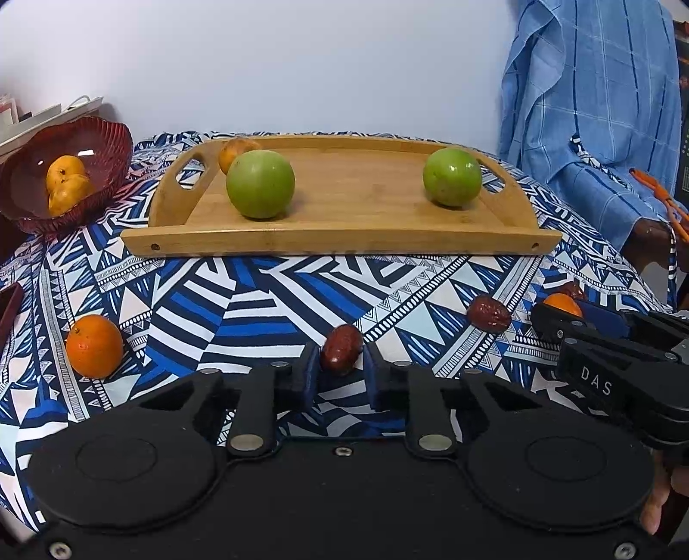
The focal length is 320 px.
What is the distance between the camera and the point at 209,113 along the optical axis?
60.0 cm

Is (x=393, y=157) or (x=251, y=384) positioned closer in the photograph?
(x=251, y=384)

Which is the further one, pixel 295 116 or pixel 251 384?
pixel 295 116

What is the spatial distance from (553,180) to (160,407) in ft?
2.395

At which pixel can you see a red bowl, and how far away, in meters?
(112, 142), 0.348 meters

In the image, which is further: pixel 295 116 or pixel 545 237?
pixel 295 116

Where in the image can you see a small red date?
[340, 345]

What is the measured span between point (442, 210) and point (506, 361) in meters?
0.167

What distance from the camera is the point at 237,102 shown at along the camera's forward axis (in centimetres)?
59.6

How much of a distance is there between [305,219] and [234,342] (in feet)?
0.419

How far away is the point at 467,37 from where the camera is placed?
0.541 metres

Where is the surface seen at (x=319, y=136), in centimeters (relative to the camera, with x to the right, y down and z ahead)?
(-3.1, -18.7, 42.2)

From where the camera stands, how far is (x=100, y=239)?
0.860 feet

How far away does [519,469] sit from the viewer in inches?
1.81

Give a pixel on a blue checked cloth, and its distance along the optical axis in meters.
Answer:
(581, 108), 0.521 meters

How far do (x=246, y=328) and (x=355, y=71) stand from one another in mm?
608

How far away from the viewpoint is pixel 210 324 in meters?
0.191

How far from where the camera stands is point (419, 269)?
241mm

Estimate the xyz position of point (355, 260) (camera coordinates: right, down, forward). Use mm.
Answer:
(10, -8, 245)

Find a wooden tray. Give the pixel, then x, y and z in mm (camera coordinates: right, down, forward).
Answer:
[345,241], at (2, -21, 237)

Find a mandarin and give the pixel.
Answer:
(233, 151)

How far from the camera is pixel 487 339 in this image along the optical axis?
194 millimetres
